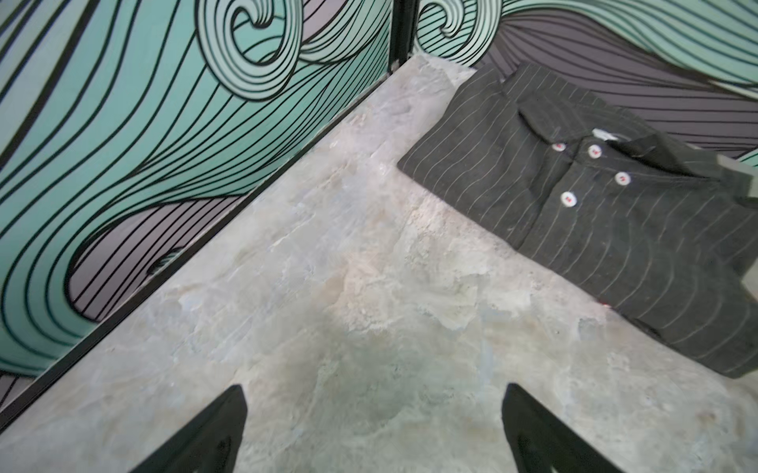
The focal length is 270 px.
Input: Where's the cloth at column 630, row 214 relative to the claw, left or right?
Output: Right
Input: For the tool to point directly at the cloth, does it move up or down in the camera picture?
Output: Up
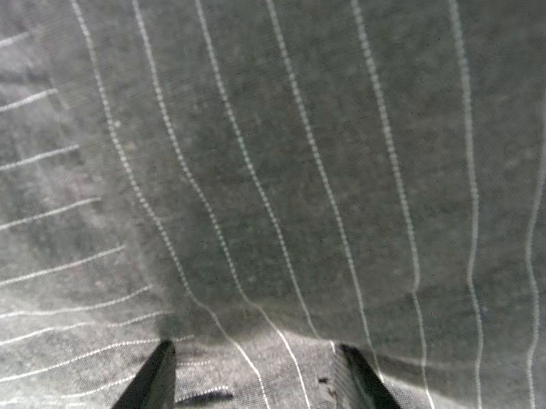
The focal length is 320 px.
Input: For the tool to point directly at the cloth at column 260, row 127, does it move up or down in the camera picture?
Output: Up
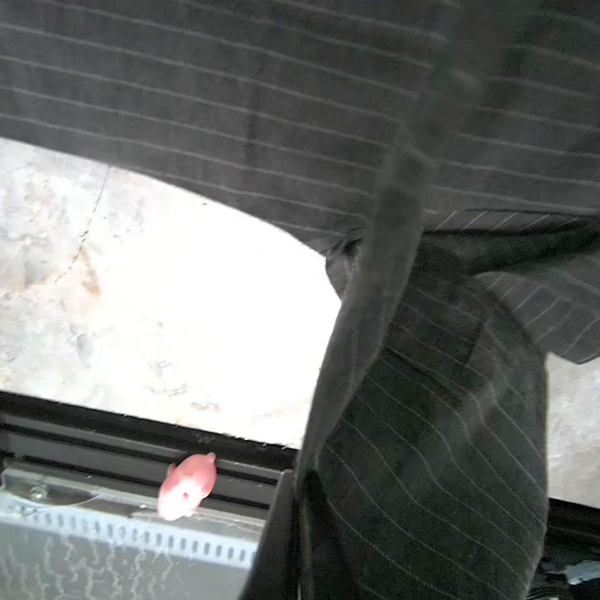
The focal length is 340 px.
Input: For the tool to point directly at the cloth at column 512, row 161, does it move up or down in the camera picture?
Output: Up
